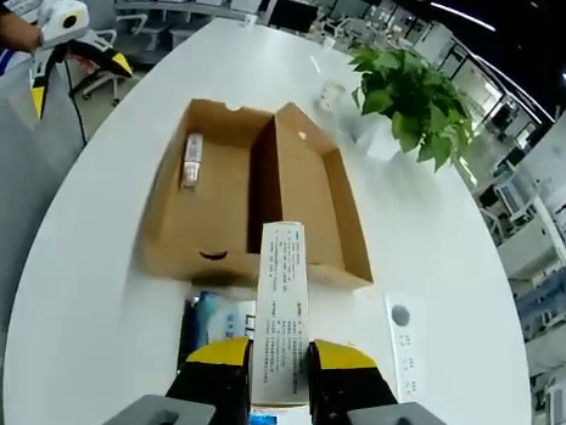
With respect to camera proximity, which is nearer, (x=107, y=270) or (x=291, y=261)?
(x=291, y=261)

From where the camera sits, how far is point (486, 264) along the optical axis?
0.592 meters

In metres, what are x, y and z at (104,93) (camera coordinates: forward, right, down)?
(1.629, -1.517, -1.035)

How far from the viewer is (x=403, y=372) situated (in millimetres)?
320

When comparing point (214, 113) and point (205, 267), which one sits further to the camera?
point (214, 113)

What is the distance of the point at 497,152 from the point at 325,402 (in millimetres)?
6232

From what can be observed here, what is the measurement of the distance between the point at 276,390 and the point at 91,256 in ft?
1.019

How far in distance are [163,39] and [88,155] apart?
2333mm

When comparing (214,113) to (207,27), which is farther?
(207,27)

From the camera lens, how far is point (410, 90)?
0.484 m

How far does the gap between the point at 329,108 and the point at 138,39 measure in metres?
1.939

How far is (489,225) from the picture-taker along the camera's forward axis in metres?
2.491

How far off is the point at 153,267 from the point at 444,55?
735.0 centimetres

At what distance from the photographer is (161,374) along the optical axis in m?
0.225

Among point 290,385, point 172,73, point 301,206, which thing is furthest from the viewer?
point 172,73

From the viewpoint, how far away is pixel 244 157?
18.78 inches

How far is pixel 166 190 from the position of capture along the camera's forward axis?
13.02 inches

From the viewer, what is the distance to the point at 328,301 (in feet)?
1.180

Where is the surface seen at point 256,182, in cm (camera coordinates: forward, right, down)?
(44.7, -4.7, -5.3)

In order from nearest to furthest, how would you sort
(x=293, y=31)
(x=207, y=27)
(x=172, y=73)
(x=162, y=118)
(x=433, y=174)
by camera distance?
1. (x=162, y=118)
2. (x=172, y=73)
3. (x=433, y=174)
4. (x=207, y=27)
5. (x=293, y=31)

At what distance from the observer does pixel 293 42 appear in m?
1.226

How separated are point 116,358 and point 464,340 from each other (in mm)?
617

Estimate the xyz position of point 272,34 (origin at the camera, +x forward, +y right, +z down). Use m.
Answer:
(1.202, -0.060, -1.006)
